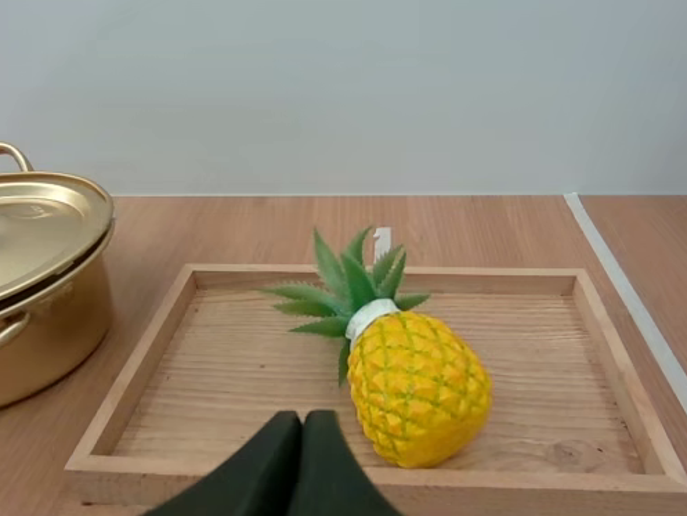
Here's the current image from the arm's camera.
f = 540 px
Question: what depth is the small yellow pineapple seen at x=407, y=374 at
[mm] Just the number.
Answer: 214

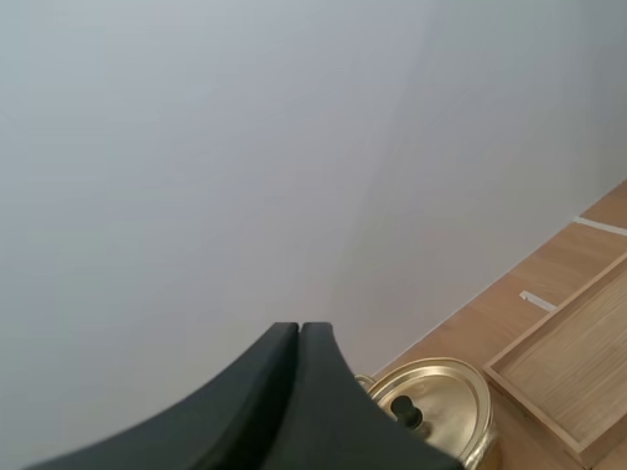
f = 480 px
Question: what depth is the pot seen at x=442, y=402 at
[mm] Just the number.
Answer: 495

